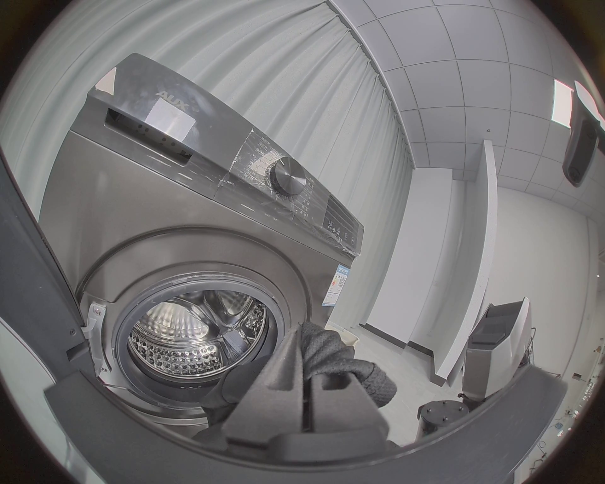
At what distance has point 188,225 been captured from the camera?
170 mm

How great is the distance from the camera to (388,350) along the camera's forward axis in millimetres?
1620

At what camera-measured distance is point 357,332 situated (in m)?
1.952

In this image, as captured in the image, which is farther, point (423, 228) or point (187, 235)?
point (423, 228)

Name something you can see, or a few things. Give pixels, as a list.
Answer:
- cloth [343, 365]

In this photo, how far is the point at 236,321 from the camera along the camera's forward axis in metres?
0.581

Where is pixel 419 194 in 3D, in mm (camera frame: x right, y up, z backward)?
(1971, 794, -2316)

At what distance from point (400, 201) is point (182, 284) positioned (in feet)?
8.718

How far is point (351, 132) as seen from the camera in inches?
43.42

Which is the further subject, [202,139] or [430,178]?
[430,178]

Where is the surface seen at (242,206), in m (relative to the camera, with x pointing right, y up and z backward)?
(-0.078, 0.047, -0.206)

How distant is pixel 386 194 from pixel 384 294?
1.445m

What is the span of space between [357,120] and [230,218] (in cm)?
145.5

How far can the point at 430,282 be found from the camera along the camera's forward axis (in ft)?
6.231

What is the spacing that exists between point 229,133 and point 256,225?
128mm

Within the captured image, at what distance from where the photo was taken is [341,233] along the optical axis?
0.355 meters

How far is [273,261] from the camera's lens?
0.272 m

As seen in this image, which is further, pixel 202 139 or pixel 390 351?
pixel 390 351
